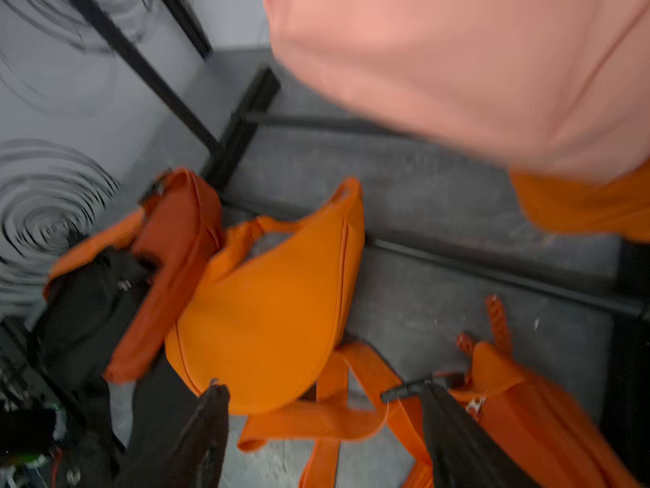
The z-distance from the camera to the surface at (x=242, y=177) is 0.48 m.
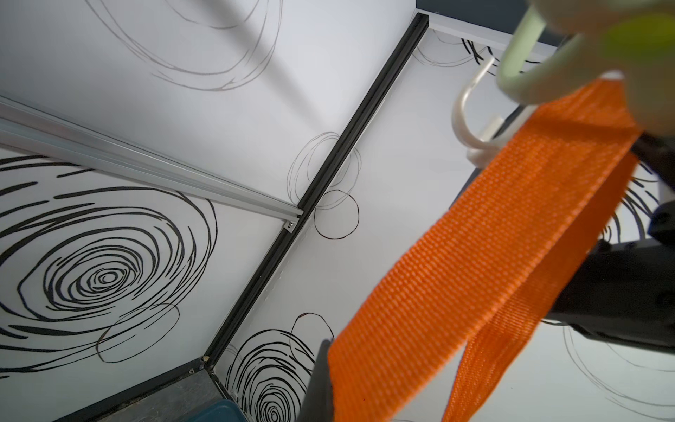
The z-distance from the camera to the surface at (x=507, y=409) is 0.40 m.
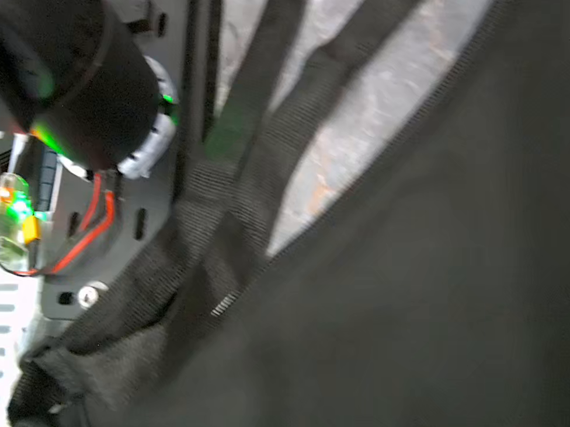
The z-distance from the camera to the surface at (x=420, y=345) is 0.15 m.
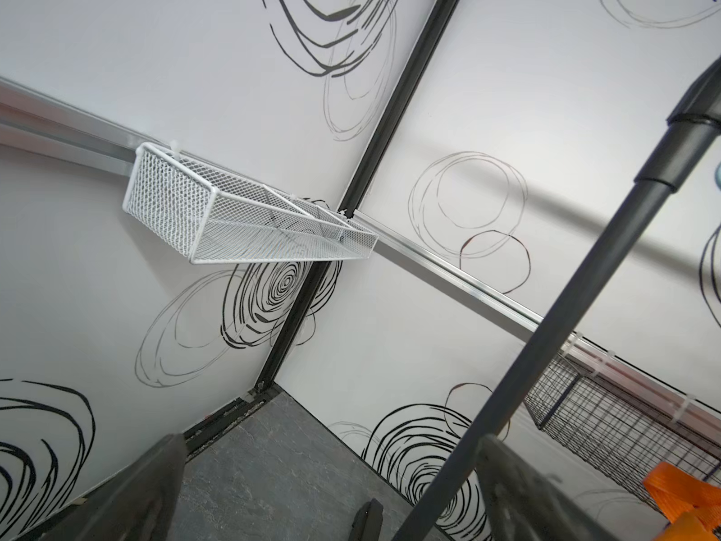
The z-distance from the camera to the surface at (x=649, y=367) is 0.54 m.
